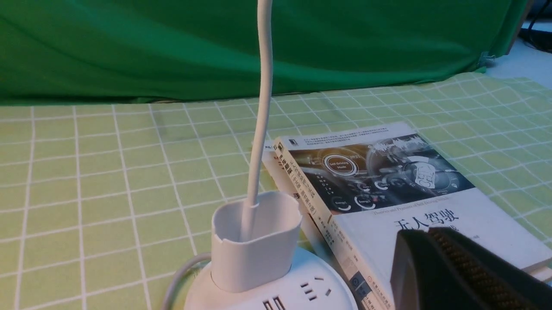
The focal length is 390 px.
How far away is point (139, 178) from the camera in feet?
1.433

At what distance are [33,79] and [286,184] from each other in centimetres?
36.2

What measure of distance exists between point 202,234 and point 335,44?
0.396 metres

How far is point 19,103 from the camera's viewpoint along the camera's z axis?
1.708ft

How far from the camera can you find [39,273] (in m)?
0.331

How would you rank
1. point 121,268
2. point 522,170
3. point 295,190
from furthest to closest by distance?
point 522,170 > point 295,190 > point 121,268

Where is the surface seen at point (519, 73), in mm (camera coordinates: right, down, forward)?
(520, -185, 841)

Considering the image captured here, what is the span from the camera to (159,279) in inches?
13.35

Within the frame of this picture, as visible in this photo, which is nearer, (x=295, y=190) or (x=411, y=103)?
(x=295, y=190)

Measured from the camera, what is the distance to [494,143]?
0.588m

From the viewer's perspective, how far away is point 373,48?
661mm

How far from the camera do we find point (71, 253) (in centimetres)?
35.0

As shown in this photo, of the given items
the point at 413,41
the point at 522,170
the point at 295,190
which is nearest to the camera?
the point at 295,190

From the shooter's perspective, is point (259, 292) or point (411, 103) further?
point (411, 103)

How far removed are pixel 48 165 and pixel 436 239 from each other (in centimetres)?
44.6

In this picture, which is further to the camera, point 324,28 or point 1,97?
point 324,28

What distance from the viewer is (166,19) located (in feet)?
1.721

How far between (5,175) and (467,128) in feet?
2.053

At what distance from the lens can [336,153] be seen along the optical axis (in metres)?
0.451

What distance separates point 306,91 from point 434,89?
25.0cm

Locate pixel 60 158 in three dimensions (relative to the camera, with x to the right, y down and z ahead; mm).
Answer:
(-249, -1, 450)

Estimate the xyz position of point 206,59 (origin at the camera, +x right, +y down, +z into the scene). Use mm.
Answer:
(-103, -145, 563)

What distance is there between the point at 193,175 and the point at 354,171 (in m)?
0.184
